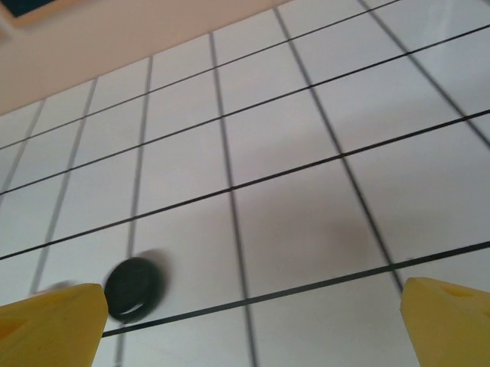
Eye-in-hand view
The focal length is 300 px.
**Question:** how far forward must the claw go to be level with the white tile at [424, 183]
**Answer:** Approx. 131 mm.

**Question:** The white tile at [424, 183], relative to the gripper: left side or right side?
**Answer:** Right.

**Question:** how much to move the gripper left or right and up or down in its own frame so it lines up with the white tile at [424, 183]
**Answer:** Right 130 mm, then down 24 mm.

